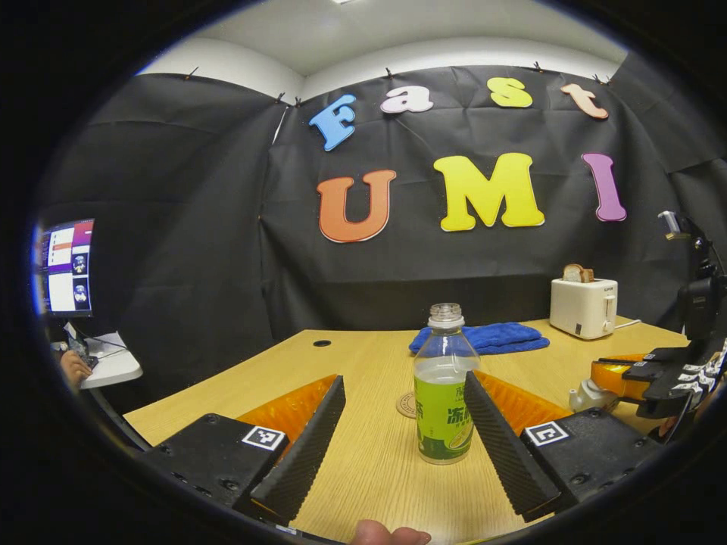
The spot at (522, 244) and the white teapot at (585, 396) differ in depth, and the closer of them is the white teapot at (585, 396).
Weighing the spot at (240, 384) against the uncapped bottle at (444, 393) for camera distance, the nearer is the uncapped bottle at (444, 393).
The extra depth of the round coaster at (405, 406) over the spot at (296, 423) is twenty-one centimetres.
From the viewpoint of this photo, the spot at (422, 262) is sixty-nine centimetres away.
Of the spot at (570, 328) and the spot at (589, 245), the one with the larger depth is the spot at (589, 245).
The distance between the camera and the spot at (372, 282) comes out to seventy-four centimetres.
